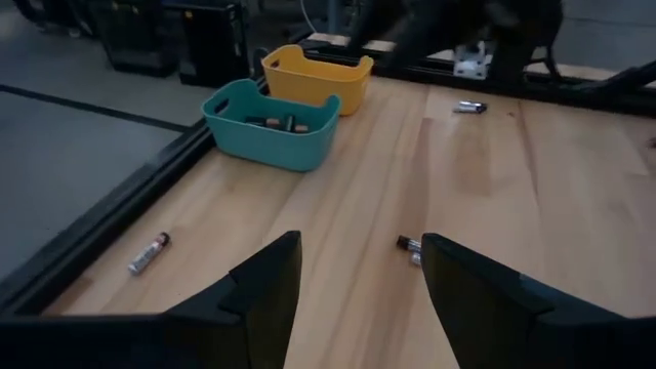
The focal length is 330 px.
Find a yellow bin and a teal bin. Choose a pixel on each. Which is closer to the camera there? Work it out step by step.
Yellow bin: at (303, 80), depth ≈ 45.8 cm
Teal bin: at (294, 152), depth ≈ 36.5 cm
Comparison: 36.5 < 45.8
Answer: teal bin
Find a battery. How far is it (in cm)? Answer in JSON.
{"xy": [147, 255], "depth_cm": 29.3}
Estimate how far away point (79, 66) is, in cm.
260.2
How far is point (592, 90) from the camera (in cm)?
50.5
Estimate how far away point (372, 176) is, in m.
0.389
